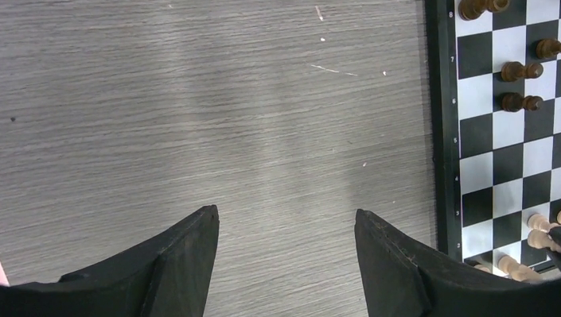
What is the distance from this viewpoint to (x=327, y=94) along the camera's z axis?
0.26 m

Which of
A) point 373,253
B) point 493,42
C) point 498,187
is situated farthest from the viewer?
point 498,187

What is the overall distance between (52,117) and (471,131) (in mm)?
306

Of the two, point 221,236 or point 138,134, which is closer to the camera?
point 138,134

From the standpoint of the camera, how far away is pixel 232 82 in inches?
9.57

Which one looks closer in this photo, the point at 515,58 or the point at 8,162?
the point at 8,162

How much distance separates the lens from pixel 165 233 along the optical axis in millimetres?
110

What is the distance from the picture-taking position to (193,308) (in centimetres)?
11.2

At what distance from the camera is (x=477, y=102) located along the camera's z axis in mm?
271

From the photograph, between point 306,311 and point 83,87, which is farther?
point 306,311

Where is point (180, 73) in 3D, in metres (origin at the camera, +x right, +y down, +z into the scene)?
(-0.067, -0.057, 0.235)

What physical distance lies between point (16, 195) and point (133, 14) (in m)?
0.14

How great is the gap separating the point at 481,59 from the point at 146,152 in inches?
10.27

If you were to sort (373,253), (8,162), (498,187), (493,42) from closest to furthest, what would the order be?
1. (373,253)
2. (8,162)
3. (493,42)
4. (498,187)

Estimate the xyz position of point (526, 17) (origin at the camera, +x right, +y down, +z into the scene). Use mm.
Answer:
(192, -111, 264)

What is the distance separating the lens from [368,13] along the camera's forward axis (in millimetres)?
254

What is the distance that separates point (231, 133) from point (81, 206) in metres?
0.11

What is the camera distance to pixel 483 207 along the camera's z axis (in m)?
0.29

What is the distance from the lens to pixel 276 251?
0.908ft

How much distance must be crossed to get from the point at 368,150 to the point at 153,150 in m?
0.16

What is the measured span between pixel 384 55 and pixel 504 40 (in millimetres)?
96

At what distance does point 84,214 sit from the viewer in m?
0.24

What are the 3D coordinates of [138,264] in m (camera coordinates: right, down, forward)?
(-0.034, 0.026, 0.083)
